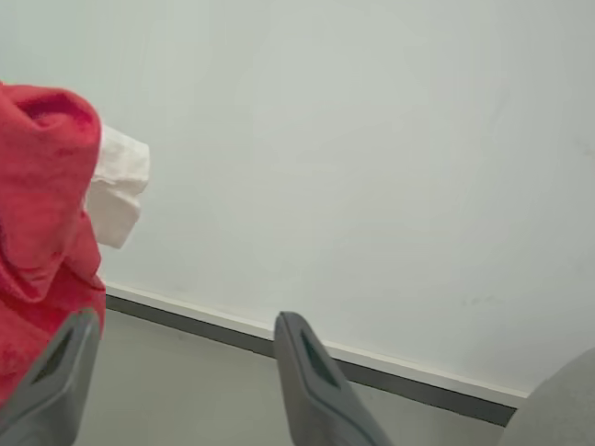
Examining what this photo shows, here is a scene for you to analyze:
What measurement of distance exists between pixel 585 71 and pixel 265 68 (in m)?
0.373

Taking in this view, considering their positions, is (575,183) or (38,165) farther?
(575,183)

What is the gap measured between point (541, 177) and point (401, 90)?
201 mm

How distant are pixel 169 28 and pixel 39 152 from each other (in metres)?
0.625

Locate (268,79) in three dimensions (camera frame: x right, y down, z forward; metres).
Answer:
(-0.044, -0.202, 0.682)

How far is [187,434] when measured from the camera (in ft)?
2.174

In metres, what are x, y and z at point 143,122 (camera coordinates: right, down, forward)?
(-0.260, -0.172, 0.759)

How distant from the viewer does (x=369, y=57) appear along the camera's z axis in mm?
639

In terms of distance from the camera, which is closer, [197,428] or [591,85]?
[591,85]

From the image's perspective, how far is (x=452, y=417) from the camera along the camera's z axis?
0.768 meters

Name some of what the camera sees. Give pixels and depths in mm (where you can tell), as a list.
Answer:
- white panel (118, 181)
- pale wall (387, 112): 656 mm

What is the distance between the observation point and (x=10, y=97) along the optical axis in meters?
0.143

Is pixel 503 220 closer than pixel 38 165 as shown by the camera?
No

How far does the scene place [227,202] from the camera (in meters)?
0.763

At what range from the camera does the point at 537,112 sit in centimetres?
61.2

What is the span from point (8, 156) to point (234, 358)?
0.770m

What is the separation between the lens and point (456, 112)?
63.5cm

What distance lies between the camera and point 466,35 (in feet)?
1.989
